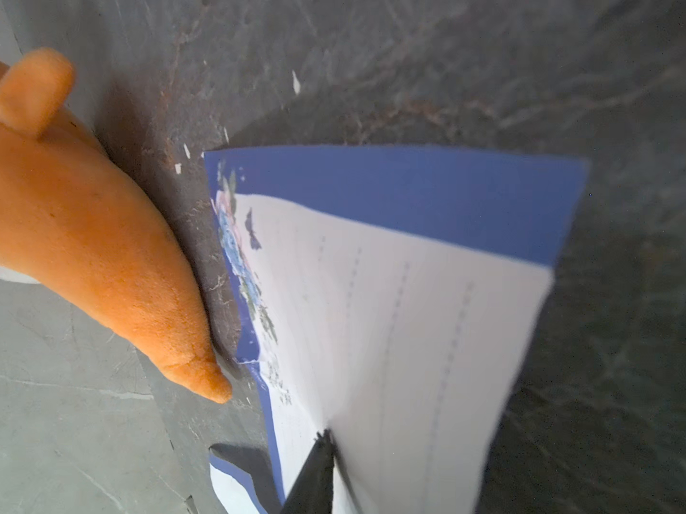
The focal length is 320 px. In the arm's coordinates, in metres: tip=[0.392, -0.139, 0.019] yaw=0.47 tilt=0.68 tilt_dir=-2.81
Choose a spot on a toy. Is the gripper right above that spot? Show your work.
Toy: pixel (53, 223)
Where the gripper would land: (362, 456)
Offset right in the picture: about -0.128 m
Offset up in the picture: about 0.053 m
Picture right, in the arm's axes = (cos(yaw), sin(yaw)) = (cos(0.47), sin(0.47)) = (0.892, 0.453)
Picture up, in the arm's axes = (-sin(yaw), cos(yaw)) = (-0.453, 0.892)
Move = offset right * picture right + offset up * picture up = -0.128 * (0.892, 0.453) + 0.053 * (-0.453, 0.892) = (-0.138, -0.011) m
Goal = tip + move = (0.392, -0.139) + (-0.138, -0.011) = (0.254, -0.150) m
Distance to move = sqrt((-0.138)^2 + (-0.011)^2) = 0.138 m
Lined up (within 0.02 m)? 0.138 >= 0.02, so no
